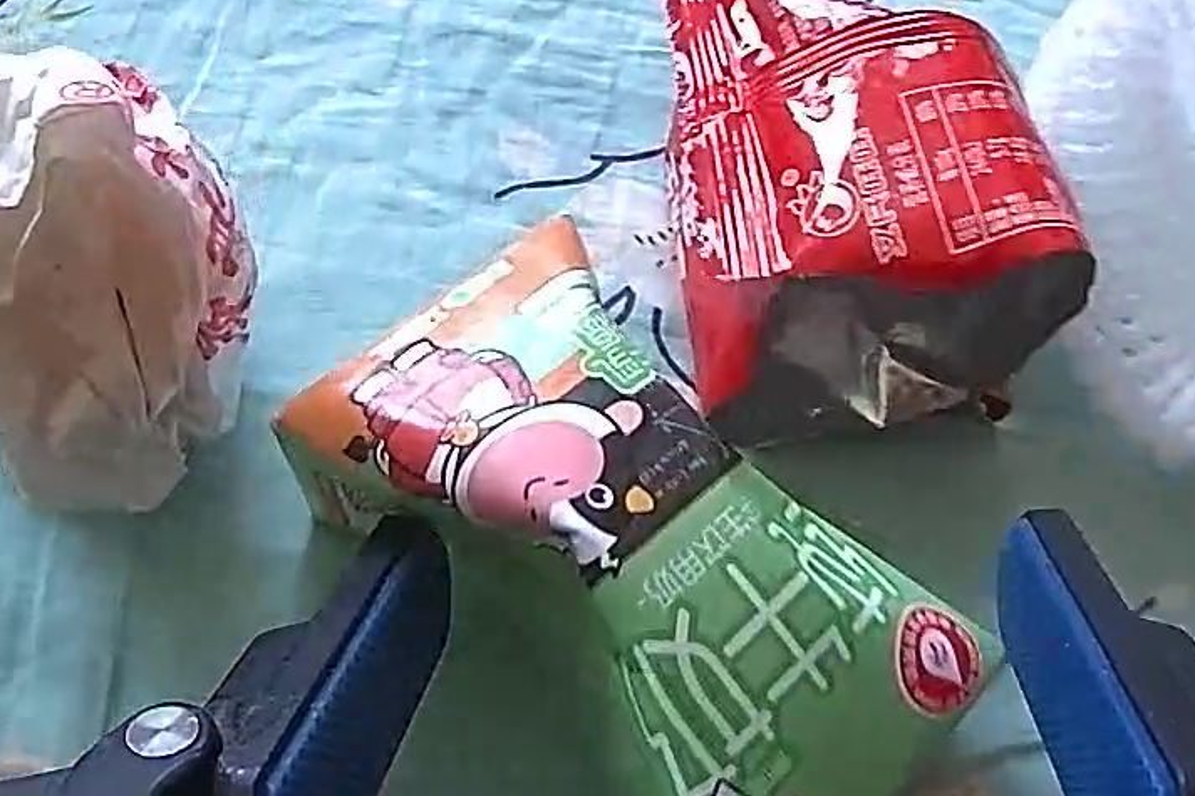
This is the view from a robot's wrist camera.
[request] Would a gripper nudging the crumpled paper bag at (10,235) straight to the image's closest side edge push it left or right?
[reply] left
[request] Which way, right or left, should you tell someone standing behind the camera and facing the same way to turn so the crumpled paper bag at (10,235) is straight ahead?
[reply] left
